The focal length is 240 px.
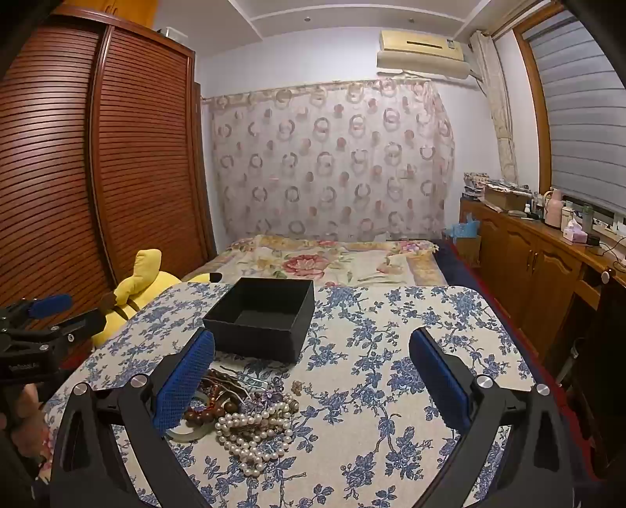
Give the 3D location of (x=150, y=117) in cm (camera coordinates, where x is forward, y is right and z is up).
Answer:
(85.6, -82.1, 74.0)

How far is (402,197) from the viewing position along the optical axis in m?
2.083

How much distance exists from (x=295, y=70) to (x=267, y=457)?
260.7 centimetres

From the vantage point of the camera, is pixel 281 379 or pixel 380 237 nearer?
pixel 281 379

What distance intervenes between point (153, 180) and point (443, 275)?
1.526m

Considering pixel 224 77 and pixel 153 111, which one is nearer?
pixel 153 111

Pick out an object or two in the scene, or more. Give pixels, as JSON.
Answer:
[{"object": "pearl necklace", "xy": [254, 434]}, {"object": "cluttered wooden cabinet", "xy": [548, 254]}]

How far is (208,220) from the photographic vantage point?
1654 mm

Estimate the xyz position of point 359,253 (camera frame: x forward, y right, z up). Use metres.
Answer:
(1.432, 0.285, 0.051)

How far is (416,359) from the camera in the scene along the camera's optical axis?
0.305 ft

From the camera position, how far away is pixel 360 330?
1.128ft

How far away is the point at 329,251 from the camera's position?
150.2cm

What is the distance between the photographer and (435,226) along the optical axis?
6.915 feet

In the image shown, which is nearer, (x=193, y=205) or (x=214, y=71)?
(x=193, y=205)

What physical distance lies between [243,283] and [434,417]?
0.353 metres

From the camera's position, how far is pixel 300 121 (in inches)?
78.05

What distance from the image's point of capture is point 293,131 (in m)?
2.029

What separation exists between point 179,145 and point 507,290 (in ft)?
7.502
